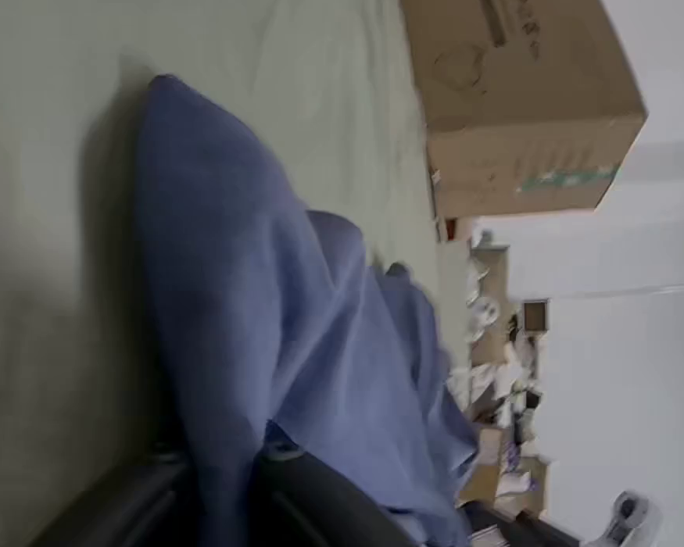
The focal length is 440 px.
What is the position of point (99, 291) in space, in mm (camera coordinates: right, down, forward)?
(-58, 5, 96)

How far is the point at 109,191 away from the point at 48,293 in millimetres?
31

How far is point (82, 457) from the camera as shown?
8.8 centimetres

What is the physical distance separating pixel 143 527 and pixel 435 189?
1127 mm

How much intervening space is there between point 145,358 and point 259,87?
0.429 ft

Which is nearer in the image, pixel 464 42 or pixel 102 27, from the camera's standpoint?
pixel 102 27

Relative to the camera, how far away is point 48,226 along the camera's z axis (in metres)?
0.08

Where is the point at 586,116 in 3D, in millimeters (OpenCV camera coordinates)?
(504, -292, 785)

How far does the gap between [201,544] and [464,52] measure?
1.02 metres

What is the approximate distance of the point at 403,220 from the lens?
527 millimetres

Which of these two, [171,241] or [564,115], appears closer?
[171,241]

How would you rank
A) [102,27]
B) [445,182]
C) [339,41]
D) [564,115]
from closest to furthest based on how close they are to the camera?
[102,27]
[339,41]
[564,115]
[445,182]

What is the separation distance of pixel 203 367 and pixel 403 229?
1.466 feet

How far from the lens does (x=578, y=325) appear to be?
3.28 m

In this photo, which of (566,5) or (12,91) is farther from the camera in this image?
(566,5)

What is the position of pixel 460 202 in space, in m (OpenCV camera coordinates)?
(0.331, -0.187, 1.202)

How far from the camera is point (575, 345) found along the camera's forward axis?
3.25 meters

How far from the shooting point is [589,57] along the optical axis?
802 millimetres

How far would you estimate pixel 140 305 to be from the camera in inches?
4.32

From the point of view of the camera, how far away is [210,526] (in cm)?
8.3

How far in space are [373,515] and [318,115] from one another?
0.23m

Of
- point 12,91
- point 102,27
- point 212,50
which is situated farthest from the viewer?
point 212,50

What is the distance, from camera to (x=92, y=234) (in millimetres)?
93
